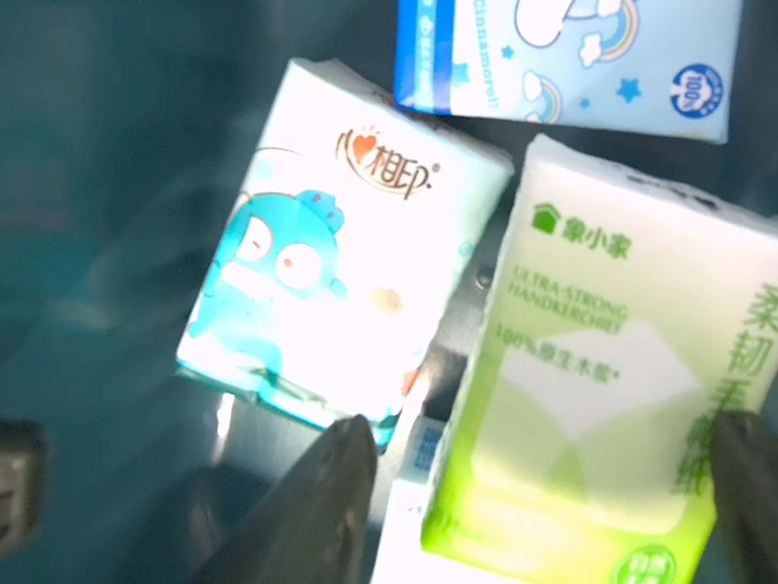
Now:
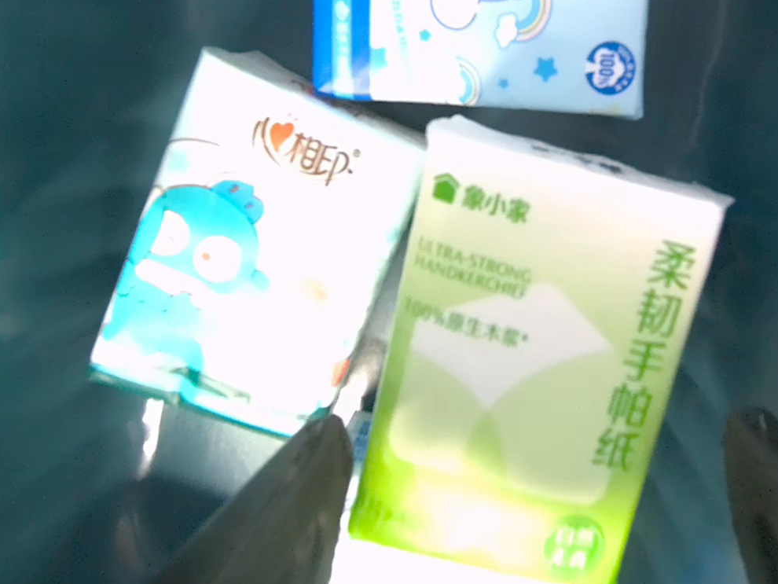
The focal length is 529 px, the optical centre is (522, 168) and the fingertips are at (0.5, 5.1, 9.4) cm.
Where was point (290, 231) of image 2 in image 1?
[369, 242]
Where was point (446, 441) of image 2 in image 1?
[528, 468]
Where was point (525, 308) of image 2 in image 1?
[618, 344]
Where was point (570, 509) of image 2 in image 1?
[646, 539]
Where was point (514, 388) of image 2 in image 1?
[601, 422]
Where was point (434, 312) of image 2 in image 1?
[525, 341]
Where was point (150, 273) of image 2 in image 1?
[234, 277]
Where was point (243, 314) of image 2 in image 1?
[321, 320]
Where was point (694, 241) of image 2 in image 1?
out of view
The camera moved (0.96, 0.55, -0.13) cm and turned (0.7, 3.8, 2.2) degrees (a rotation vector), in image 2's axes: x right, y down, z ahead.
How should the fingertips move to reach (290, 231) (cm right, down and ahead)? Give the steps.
In image 1: (369, 242)
Lens distortion: small
Without the rotation = (369, 242) rotated by (-0.7, -3.8, -2.2) degrees = (333, 257)
Parallax in x = 333 − 290 = 43 px
Pixels from centre = 333 − 522 = -189 px
Depth = (focal length × move right − pixels from centre × move ahead) ÷ parallax = (529 × 0.96 − (-189) × (-0.13)) ÷ 43 = (507.84 − 24.57) ÷ 43 = 483.27 ÷ 43 = 11.2 cm
Right of the camera = (x − centre x) × depth ÷ focal length = (290 − 522) × 11.2 ÷ 529 = -4.9 cm
Down from the camera = (y − centre y) × depth ÷ focal length = (231 − 168) × 11.2 ÷ 529 = 1.3 cm
From the fingertips = (right, down, depth) − fingertips = (-4.9, 1.3, 11.2) − (0.5, 5.1, 9.4) = (-5.4, -3.8, 1.8) cm
Would the fingertips close on that exact spot? no
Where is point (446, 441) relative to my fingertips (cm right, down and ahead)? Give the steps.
In image 1: (528, 468)
Lens distortion: small
Without the rotation = (528, 468) rotated by (-0.7, -3.8, -2.2) degrees = (505, 477)
Parallax in x = 505 − 446 = 59 px
Pixels from centre = 505 − 522 = -17 px
Depth = (focal length × move right − pixels from centre × move ahead) ÷ parallax = (529 × 0.96 − (-17) × (-0.13)) ÷ 59 = (507.84 − 2.21) ÷ 59 = 505.63 ÷ 59 = 8.6 cm
Right of the camera ≈ -1.2 cm
Down from the camera ≈ 4.1 cm
From the fingertips = (right, down, depth) − fingertips = (-1.2, 4.1, 8.6) − (0.5, 5.1, 9.4) = (-1.7, -1.0, -0.8) cm
Would the fingertips close on that exact spot? maybe
